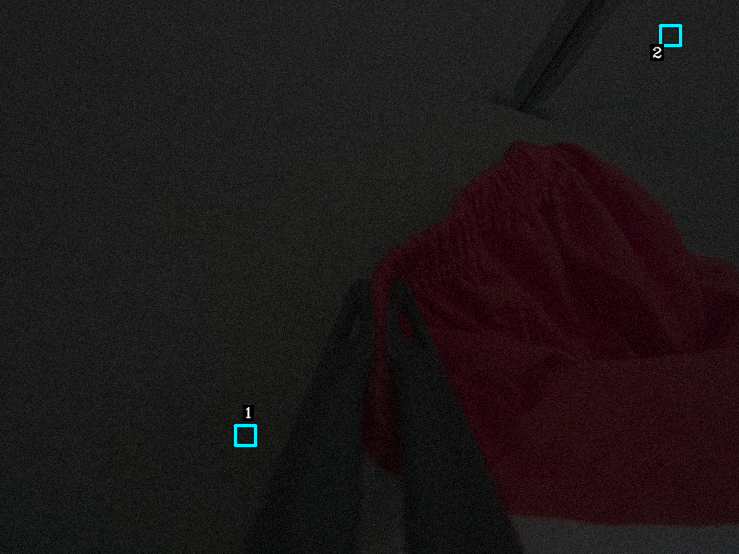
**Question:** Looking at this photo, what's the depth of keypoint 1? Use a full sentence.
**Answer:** The camera is separated from keypoint 1 by 135 millimeters.

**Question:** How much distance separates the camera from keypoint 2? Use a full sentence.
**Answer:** Along the camera's viewing axis, keypoint 2 is 464 millimeters out.

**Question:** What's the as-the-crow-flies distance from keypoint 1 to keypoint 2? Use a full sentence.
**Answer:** Keypoint 2 lies at a distance from keypoint 1 of about 680 millimeters.

